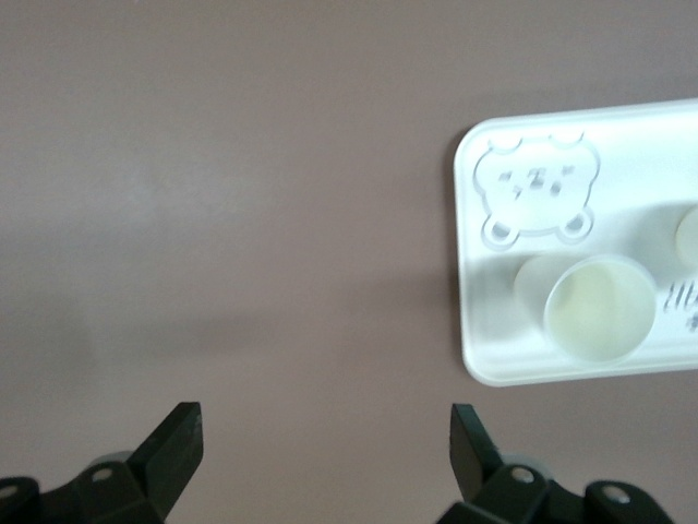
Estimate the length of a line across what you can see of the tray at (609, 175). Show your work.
Physical span ≈ 18.4 cm
Edges: (458, 249), (674, 239)
Span in pixels = √((674 - 458)² + (249 - 239)²) = 216 px
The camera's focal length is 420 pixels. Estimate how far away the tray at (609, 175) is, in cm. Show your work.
Distance from the camera = focal length × physical span / span in pixels = 420 × 18.4 / 216 = 35.8 cm
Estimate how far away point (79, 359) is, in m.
0.377
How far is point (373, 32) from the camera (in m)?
0.328
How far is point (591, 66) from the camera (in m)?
0.332
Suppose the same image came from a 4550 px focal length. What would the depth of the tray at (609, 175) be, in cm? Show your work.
Distance from the camera = focal length × physical span / span in pixels = 4550 × 18.4 / 216 = 387.6 cm
